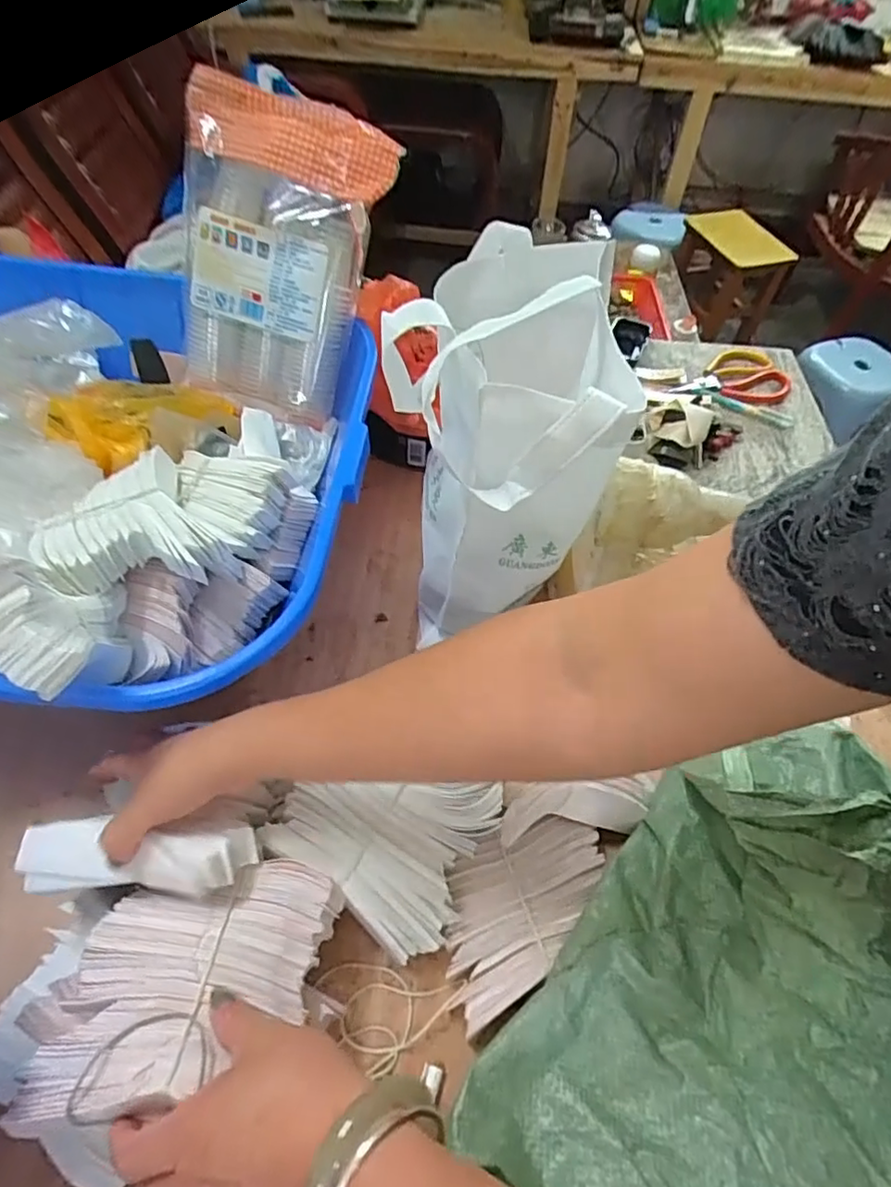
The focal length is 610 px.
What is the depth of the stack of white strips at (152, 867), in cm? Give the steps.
Edges: (16, 853), (259, 858)
True size ≈ 16.4 cm
Size in pixels = √((259 − 16)² + (858 − 853)²) = 243 px
Distance = focal length × true size ÷ size in pixels = 610 × 16.4 ÷ 243 = 41.2 cm
